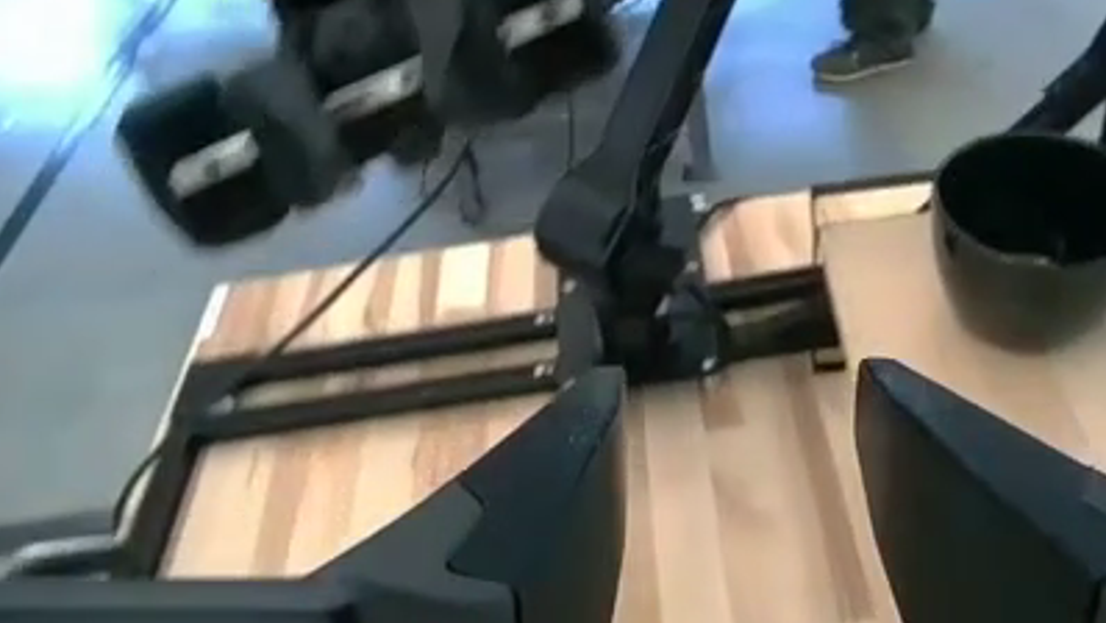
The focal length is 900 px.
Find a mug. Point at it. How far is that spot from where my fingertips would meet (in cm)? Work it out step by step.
Where the fingertips would meet: pixel (737, 403), depth: about 11.0 cm
Mug: pixel (1054, 232), depth: about 51.0 cm
Forward = object depth - fingertip depth = 51.0 - 11.0 = 40.0 cm
Right of the fingertips: about 21.8 cm
Down from the fingertips: about -2.7 cm
Total distance = sqrt(forward^2 + right^2 + down^2) = sqrt(40.0^2 + 21.8^2 + (-2.7)^2) = 45.6 cm
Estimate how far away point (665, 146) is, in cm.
61.0
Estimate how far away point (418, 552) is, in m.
0.06
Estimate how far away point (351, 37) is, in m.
0.34
